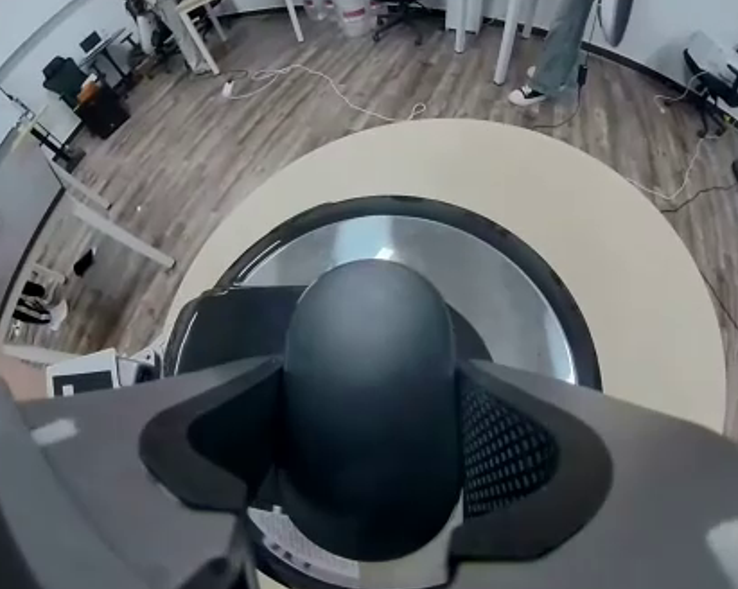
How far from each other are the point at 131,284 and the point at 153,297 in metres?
0.245

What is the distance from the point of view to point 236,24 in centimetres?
233.6

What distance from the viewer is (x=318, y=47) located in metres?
1.813

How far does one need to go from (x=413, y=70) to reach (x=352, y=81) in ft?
1.547

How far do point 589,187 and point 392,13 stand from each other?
9.353 feet

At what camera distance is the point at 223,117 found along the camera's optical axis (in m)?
1.710

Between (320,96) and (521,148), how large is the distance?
1.761m

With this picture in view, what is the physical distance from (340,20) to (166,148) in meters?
1.978

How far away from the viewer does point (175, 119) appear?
183.9cm

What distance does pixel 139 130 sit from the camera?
6.285 feet

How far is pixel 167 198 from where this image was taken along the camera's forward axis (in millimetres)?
1556

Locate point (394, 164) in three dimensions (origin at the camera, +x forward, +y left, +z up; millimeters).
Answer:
(468, -48, 244)

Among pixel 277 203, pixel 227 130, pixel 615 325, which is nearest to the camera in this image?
pixel 615 325

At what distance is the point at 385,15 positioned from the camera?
1733 mm

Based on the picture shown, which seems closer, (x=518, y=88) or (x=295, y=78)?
(x=518, y=88)

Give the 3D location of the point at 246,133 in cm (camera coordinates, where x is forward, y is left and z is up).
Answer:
(160.4, 88.8, 110.7)

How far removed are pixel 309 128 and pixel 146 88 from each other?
2.921 metres

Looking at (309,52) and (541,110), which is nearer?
(541,110)

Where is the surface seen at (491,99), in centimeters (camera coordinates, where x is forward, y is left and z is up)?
(137.5, -81.5, 123.6)

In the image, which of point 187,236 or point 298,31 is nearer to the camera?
point 187,236

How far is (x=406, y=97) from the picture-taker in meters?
1.476

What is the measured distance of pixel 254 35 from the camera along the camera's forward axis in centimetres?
211.4

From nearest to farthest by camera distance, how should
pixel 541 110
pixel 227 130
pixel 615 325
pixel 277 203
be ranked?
pixel 615 325 < pixel 277 203 < pixel 541 110 < pixel 227 130
